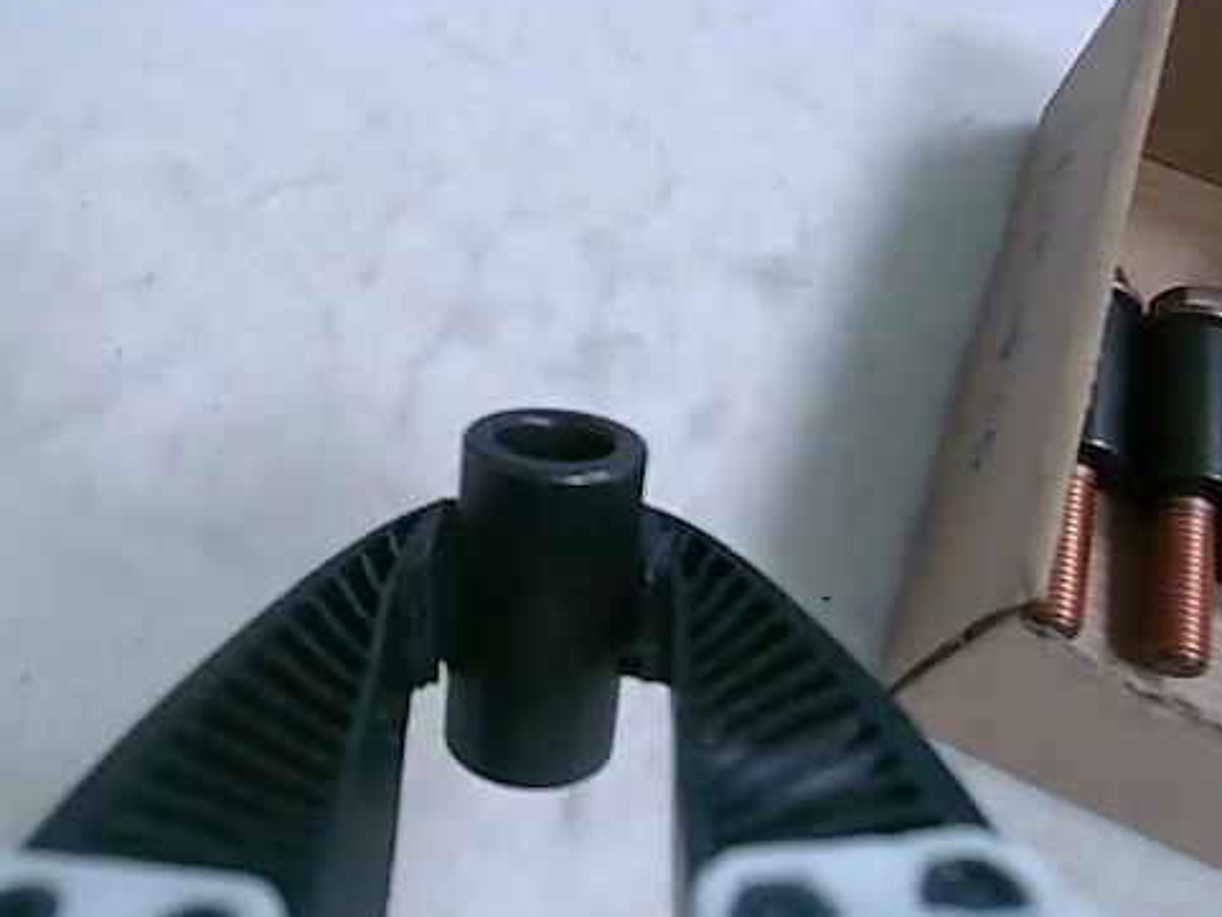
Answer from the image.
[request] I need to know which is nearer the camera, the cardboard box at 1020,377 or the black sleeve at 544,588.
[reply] The black sleeve.
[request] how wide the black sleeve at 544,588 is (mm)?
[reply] About 19 millimetres.
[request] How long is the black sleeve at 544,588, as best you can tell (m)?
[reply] About 0.042 metres.
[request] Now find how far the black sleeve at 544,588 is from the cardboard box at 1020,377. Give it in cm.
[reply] About 10.2 centimetres.
